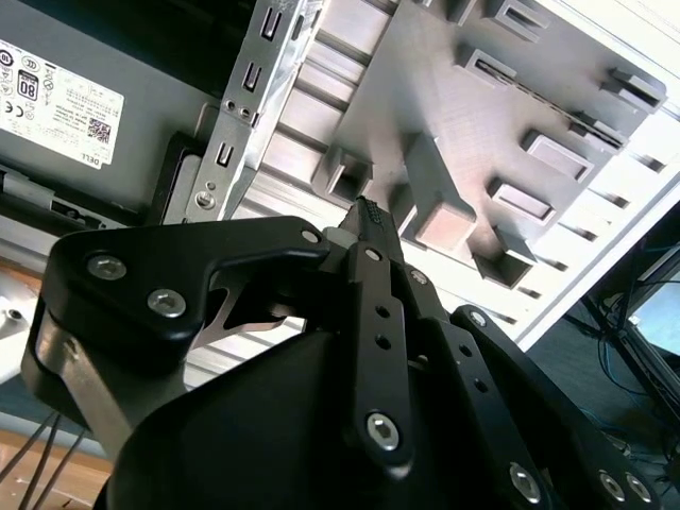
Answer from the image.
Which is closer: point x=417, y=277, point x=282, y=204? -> point x=417, y=277
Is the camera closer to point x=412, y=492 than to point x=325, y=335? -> yep
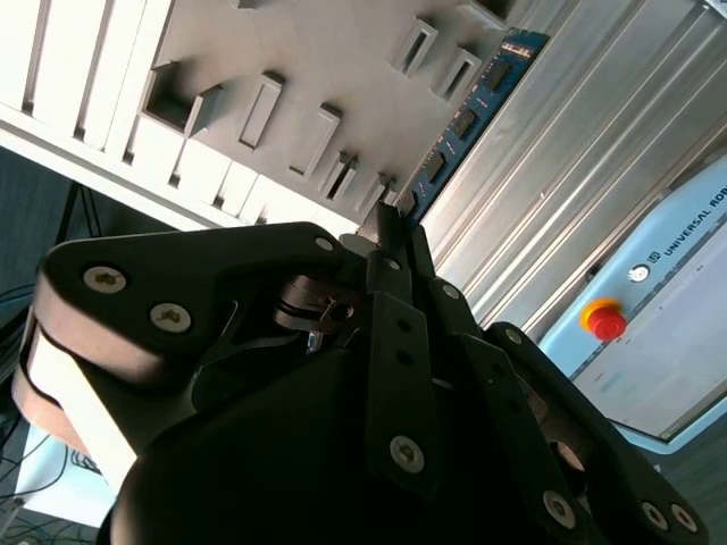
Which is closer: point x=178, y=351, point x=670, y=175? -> point x=178, y=351
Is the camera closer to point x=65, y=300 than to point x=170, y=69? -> yep
